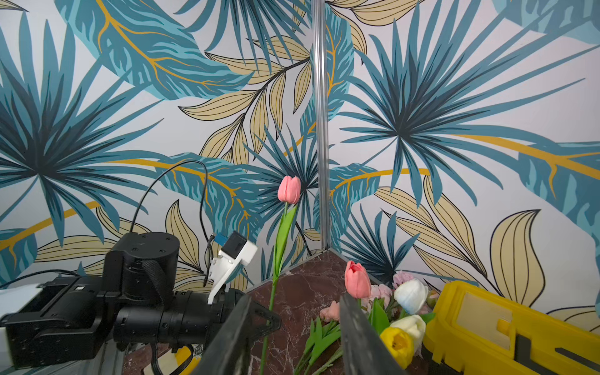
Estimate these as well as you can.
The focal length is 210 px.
Prompt: A vertical line sweeps across the photo from left to right. Which does it reach last, the bloom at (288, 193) or the yellow tulip at (397, 340)?
Response: the yellow tulip

Prompt: After mirroring the image left-to-right, would the bloom sit to the right or left of the yellow tulip at (397, 340)?
Response: right

Prompt: Moving straight from the camera at a steady speed, which of the bloom or the yellow tulip at (397, 340) would be reached later?
Response: the bloom

Prompt: Cropping in from just one edge, from which edge, bottom or top, would the yellow tulip at (397, 340) survive longer than the bloom?
Response: top

Prompt: If this were one lens of a stereo pair, which would show the larger disparity between left and right images: the bloom or the yellow tulip at (397, 340)?
Response: the yellow tulip

Prompt: Suppose a robot must pull the white tulip at (411, 324), not push it, so it lines up with the image centre. Which side of the white tulip at (411, 324) should the gripper hold, left or right?
Response: left

